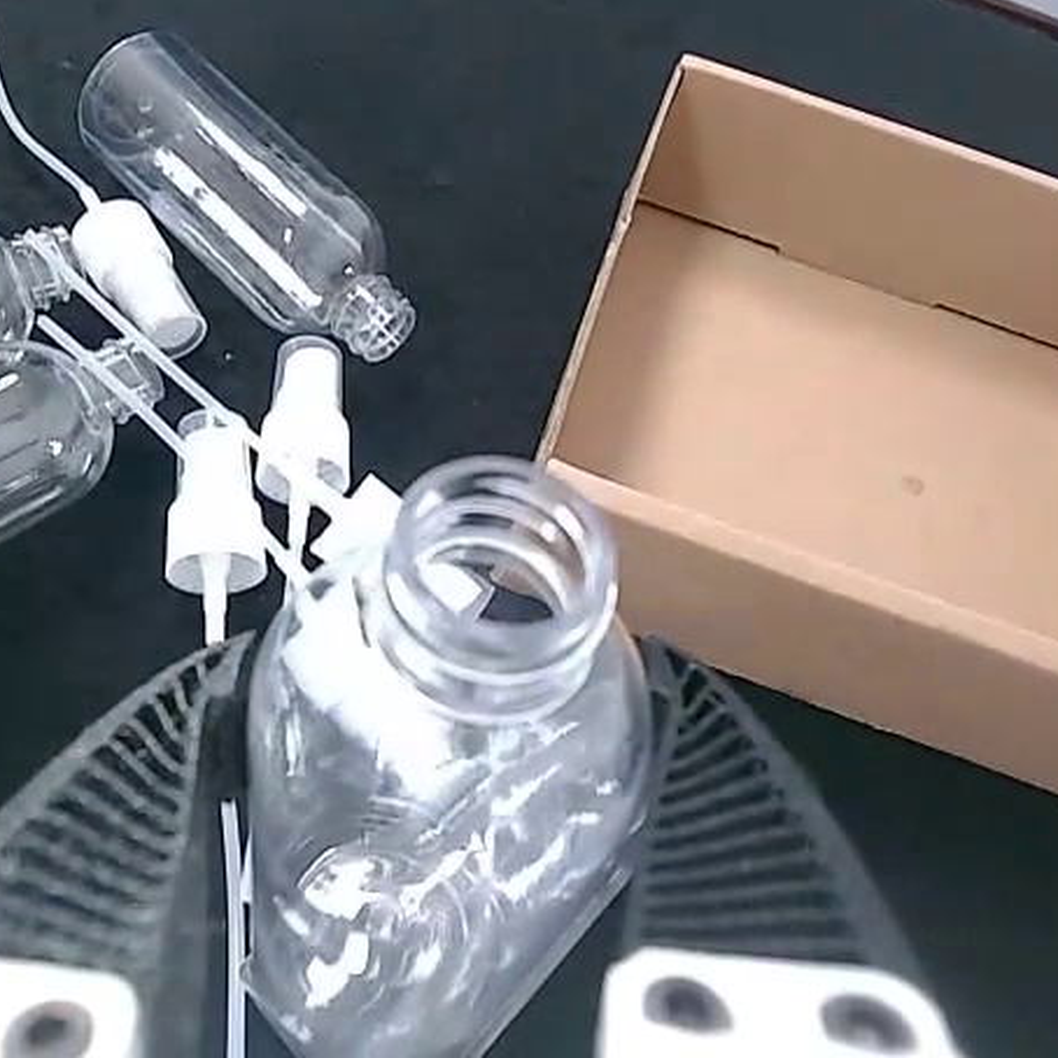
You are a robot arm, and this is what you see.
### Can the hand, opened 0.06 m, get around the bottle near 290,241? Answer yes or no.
yes

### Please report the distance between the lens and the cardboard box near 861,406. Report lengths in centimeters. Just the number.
28.8

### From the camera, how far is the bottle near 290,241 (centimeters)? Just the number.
27.3

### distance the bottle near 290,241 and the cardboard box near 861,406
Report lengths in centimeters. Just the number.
16.0

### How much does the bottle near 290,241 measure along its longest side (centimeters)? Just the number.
11.2

